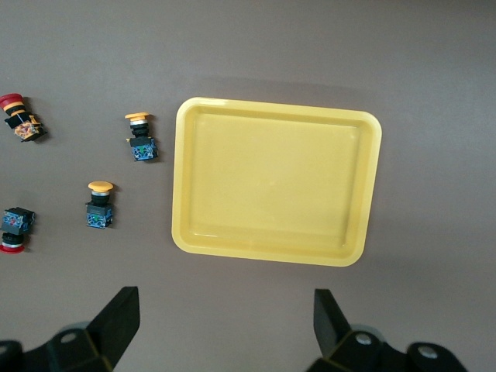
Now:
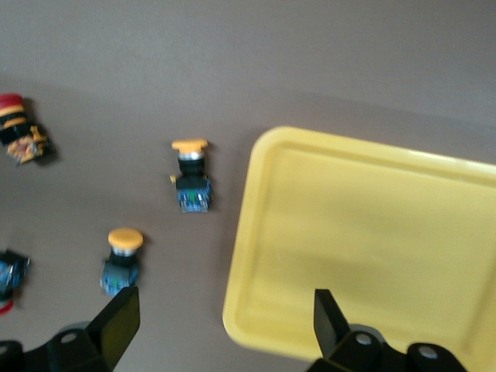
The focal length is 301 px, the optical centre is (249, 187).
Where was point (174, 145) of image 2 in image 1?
[127, 116]
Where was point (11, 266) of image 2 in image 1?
[21, 216]
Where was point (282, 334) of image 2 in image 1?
[216, 244]
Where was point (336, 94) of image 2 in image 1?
[229, 74]
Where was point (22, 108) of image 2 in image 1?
[22, 103]
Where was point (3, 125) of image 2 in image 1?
[10, 115]
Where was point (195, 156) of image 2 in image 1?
[141, 122]
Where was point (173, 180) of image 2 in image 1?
[128, 140]
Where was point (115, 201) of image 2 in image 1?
[91, 163]
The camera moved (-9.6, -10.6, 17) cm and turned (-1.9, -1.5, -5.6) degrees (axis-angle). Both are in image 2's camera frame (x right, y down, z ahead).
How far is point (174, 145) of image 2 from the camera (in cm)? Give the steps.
In image 1: (127, 116)
Lens distortion: small
Corrected for the turn = (127, 116) rotated by (1.9, 1.5, 5.6) degrees = (143, 95)
Shift in y = 95 - 145 = -50 px
Pixels from centre = 95 - 187 = -92 px
Depth = (focal length × move down - pixels from centre × move ahead) / shift = (301 × (-10.6) - (-92) × 17) / (-50) = (-3190.6 - (-1564)) / (-50) = -1626.6 / (-50) = 32.5 cm
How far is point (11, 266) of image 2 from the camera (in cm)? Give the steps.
In image 1: (21, 216)
Lens distortion: small
Corrected for the turn = (21, 216) rotated by (1.9, 1.5, 5.6) degrees = (32, 184)
Shift in y = 184 - 266 = -82 px
Pixels from centre = 184 - 187 = -3 px
Depth = (focal length × move down - pixels from centre × move ahead) / shift = (301 × (-10.6) - (-3) × 17) / (-82) = (-3190.6 - (-51)) / (-82) = -3139.6 / (-82) = 38.3 cm
